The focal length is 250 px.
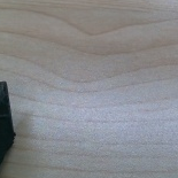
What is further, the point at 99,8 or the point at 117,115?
the point at 99,8

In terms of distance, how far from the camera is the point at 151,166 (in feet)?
0.293

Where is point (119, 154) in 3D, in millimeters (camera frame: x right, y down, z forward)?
(12, 24, 92)

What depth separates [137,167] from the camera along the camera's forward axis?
89mm

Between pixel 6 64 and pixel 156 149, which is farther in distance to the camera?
pixel 6 64

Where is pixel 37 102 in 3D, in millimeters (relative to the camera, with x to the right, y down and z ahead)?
(-21, 6, 103)

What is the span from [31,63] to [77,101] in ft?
0.091

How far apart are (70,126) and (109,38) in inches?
1.74

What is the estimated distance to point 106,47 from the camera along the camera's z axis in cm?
11.2

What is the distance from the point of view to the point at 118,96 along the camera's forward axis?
0.333ft

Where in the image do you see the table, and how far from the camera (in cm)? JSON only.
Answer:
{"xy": [124, 18], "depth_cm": 11.8}

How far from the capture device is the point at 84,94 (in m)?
0.103

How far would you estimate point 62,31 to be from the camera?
117 millimetres

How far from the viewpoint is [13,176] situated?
0.092 m

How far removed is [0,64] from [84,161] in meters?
0.056

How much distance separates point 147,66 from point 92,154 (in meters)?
0.044

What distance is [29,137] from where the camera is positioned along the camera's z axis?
0.098 metres
